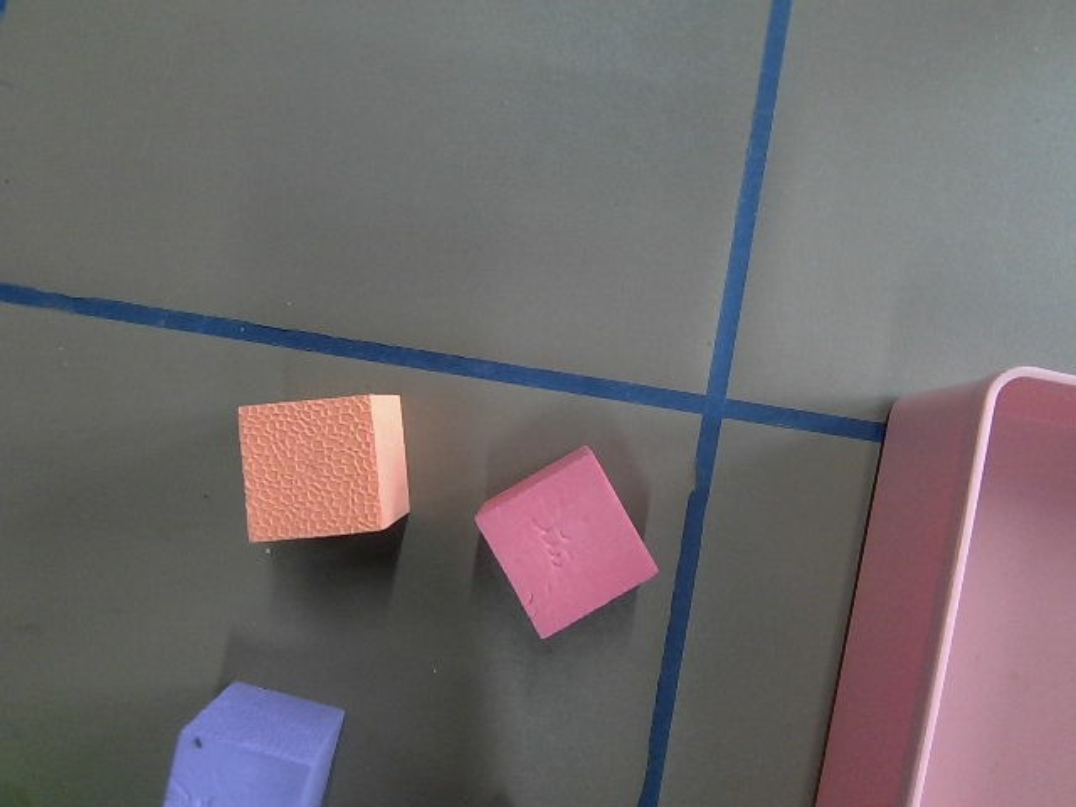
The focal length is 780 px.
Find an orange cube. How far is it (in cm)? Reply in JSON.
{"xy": [323, 461], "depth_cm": 34.0}
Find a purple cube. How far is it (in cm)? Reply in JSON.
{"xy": [259, 747], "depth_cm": 34.5}
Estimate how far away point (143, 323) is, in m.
0.40
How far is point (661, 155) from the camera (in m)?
0.40
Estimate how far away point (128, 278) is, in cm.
40.2
